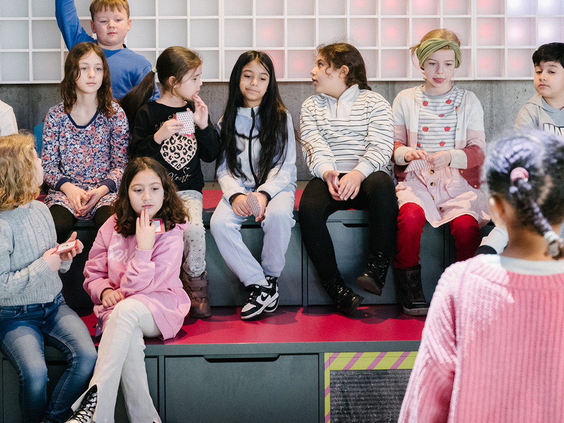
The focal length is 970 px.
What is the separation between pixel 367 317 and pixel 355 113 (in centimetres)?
90

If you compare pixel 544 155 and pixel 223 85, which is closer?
pixel 544 155

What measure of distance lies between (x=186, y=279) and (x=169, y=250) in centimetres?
32

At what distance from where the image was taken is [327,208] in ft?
12.8

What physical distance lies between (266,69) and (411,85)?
4.32 feet

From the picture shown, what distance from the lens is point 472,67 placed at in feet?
16.5

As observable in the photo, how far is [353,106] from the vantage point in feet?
13.5

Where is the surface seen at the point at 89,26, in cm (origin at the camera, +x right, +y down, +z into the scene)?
(-97, -94, 496)

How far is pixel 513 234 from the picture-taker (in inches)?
57.4

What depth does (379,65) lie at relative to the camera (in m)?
5.02

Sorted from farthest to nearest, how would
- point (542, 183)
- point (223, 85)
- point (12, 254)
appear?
point (223, 85), point (12, 254), point (542, 183)

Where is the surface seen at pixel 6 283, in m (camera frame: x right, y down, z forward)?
(-0.91, 0.24, 3.24)

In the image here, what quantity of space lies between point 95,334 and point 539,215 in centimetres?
247

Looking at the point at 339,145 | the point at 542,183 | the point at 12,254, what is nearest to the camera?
the point at 542,183

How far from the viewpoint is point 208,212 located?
158 inches

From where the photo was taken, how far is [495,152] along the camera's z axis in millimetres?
1493

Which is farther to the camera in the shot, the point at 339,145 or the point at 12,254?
the point at 339,145

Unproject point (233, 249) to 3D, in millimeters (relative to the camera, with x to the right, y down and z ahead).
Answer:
(-187, 148, 3780)

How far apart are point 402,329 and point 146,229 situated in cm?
100

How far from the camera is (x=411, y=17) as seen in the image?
5011 millimetres

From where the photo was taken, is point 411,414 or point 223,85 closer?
point 411,414

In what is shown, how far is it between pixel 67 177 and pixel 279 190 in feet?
2.89

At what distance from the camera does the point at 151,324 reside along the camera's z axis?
3.33 m
